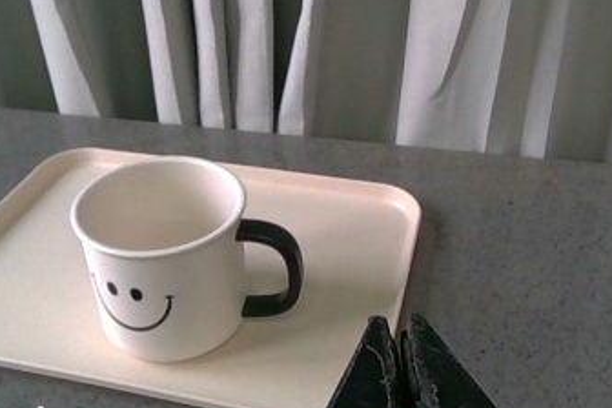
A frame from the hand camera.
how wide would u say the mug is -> 10.1 cm
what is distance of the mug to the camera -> 44.9 cm
